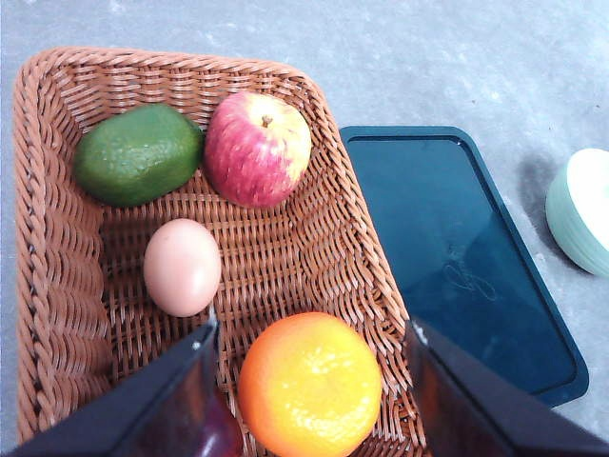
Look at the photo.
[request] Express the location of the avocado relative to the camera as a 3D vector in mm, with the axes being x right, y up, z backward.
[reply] (-105, 44, -255)
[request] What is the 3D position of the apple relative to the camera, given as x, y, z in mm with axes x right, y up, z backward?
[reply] (-36, 50, -267)
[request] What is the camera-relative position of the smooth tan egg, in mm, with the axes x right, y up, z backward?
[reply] (-76, -23, -244)
